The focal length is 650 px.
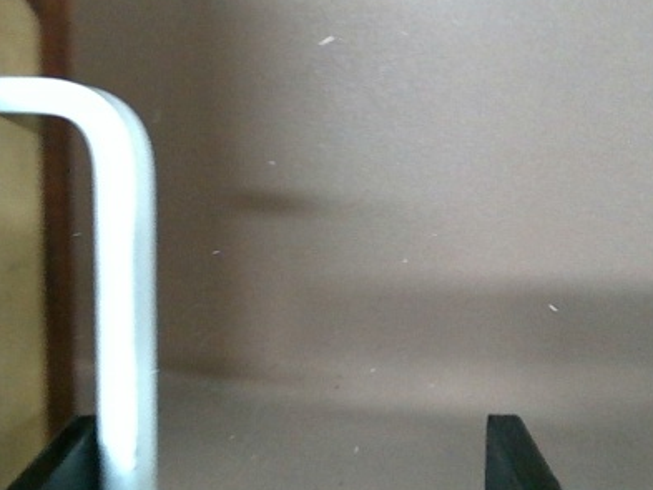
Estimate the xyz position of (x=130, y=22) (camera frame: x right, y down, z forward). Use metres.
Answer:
(-0.086, -0.098, 0.277)

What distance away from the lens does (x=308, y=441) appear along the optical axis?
0.956 ft

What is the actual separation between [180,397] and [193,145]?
0.115 metres

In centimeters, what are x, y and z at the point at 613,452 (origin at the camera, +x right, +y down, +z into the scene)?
(11.9, 8.5, 26.9)

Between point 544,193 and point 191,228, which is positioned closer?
point 544,193

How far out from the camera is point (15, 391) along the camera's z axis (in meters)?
0.155

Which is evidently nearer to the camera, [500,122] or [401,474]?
[500,122]

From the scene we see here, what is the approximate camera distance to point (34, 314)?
0.159 metres

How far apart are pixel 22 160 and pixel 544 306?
0.202m

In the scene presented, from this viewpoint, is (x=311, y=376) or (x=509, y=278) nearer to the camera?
(x=509, y=278)

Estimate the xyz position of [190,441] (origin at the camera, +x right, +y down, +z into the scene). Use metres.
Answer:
(-0.062, 0.089, 0.301)

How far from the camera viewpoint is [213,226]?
284mm

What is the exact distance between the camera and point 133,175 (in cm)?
13.5

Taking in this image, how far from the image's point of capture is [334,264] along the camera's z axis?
0.277 metres

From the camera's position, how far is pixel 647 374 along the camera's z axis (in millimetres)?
262

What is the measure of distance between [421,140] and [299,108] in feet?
0.173

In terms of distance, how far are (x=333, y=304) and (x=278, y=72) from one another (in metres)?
0.102

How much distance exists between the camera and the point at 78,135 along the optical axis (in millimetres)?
284

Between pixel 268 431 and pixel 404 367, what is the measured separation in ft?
0.224

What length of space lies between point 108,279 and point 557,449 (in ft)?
0.693

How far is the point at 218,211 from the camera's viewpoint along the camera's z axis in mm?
283
